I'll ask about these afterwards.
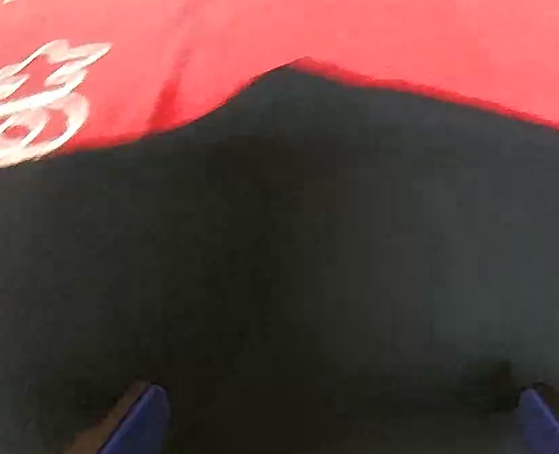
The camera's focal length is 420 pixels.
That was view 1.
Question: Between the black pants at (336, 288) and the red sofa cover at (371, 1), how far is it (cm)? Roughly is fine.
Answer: About 18 cm.

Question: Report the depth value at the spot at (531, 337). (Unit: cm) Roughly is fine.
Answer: About 11 cm.

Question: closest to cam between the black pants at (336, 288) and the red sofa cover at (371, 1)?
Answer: The black pants.

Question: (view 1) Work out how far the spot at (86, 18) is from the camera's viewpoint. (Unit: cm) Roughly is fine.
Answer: About 25 cm.

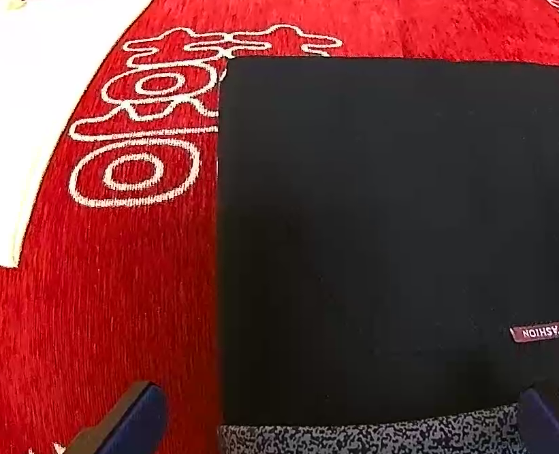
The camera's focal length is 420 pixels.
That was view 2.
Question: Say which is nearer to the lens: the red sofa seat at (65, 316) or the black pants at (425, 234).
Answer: The black pants.

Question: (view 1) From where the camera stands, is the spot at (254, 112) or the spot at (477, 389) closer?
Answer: The spot at (477, 389).

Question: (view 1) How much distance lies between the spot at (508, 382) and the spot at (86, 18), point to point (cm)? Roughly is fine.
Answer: About 32 cm.

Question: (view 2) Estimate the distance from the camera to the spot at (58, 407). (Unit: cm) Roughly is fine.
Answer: About 18 cm.

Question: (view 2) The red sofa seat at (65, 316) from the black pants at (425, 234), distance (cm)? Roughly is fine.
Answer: About 17 cm.

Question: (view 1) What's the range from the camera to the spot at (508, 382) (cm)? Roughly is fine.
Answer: About 11 cm.

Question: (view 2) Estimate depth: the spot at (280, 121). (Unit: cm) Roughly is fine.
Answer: About 18 cm.

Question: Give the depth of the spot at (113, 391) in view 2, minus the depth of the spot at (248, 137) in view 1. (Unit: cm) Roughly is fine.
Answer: 3 cm.

